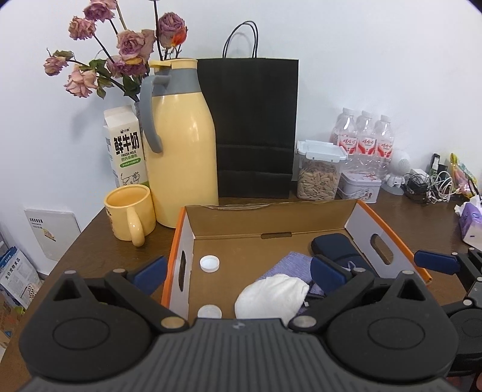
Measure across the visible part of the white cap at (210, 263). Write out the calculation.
True size ≈ 3.0 cm
Opposite edges: (199, 263), (219, 263)
Size in the image = 219 − 199 = 20 px
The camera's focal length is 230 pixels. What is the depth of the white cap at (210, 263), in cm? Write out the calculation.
Depth = focal length × true size / size in the image = 230 × 3.0 / 20 = 34.5 cm
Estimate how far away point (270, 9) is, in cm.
41.6
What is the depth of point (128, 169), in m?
0.464
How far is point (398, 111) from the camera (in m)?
0.518
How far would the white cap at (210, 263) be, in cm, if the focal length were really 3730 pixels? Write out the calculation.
Depth = focal length × true size / size in the image = 3730 × 3.0 / 20 = 559.5 cm
